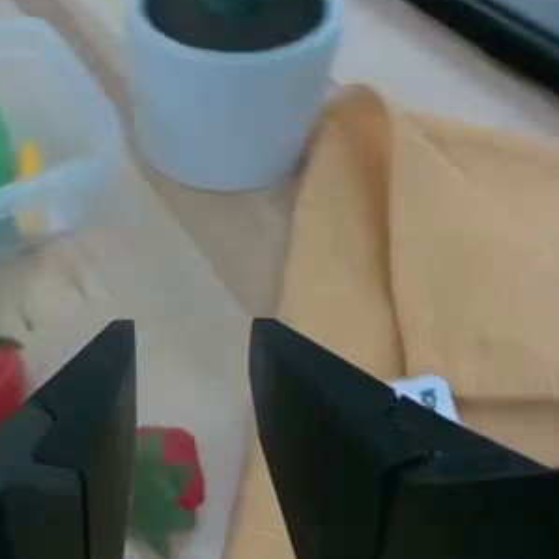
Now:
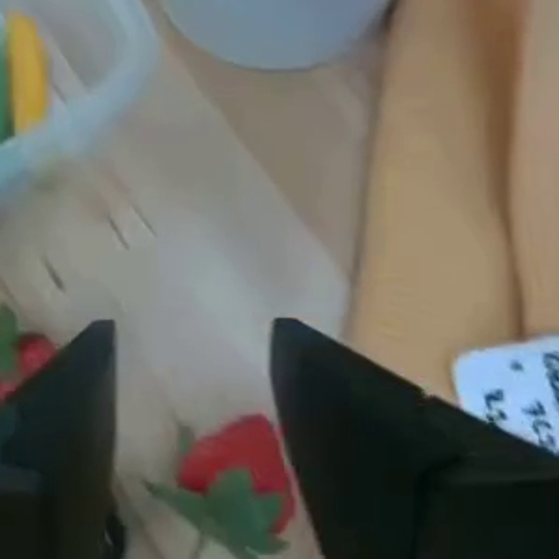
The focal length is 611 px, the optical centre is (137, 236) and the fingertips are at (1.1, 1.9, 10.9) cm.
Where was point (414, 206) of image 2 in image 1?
[318, 282]
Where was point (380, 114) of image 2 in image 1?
[293, 222]
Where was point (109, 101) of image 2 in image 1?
[89, 168]
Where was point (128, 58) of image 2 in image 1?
[105, 141]
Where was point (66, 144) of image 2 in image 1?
[51, 192]
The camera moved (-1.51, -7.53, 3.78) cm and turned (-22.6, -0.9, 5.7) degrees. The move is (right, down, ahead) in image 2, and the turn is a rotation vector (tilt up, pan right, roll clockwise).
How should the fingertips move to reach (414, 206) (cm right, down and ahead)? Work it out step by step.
Same point in image 1: (318, 282)
Lens distortion: small
With the camera's turn undone = (318, 282) rotated by (22.6, 0.9, -5.7) degrees = (330, 13)
Parallax in y = 13 - 206 = -193 px
Pixels from centre = 13 - 236 = -223 px
Depth = (focal length * move down - pixels from centre * move ahead) / parallax = (611 * (-7.53) - (-223) * 3.78) / (-193) = (-4600.83 - (-842.94)) / (-193) = -3757.89 / (-193) = 19.5 cm
Right of the camera = (x - centre x) * depth / focal length = (414 - 137) * 19.5 / 611 = 8.8 cm
Down from the camera = (y - centre y) * depth / focal length = (206 - 236) * 19.5 / 611 = -1.0 cm
Offset = (right, down, depth) - fingertips = (8.8, -1.0, 19.5) - (1.1, 1.9, 10.9) = (7.7, -2.9, 8.6) cm
Is that point where the fingertips would close? no
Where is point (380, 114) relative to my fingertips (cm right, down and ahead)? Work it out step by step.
Same point in image 1: (293, 222)
Lens distortion: small
With the camera's turn undone = (293, 222) rotated by (22.6, 0.9, -5.7) degrees = (304, -54)
Parallax in y = -54 - 114 = -168 px
Pixels from centre = -54 - 236 = -290 px
Depth = (focal length * move down - pixels from centre * move ahead) / parallax = (611 * (-7.53) - (-290) * 3.78) / (-168) = (-4600.83 - (-1096.2)) / (-168) = -3504.63 / (-168) = 20.9 cm
Right of the camera = (x - centre x) * depth / focal length = (380 - 137) * 20.9 / 611 = 8.3 cm
Down from the camera = (y - centre y) * depth / focal length = (114 - 236) * 20.9 / 611 = -4.2 cm
Offset = (right, down, depth) - fingertips = (8.3, -4.2, 20.9) - (1.1, 1.9, 10.9) = (7.2, -6.1, 10.0) cm
Is that point where the fingertips would close? no
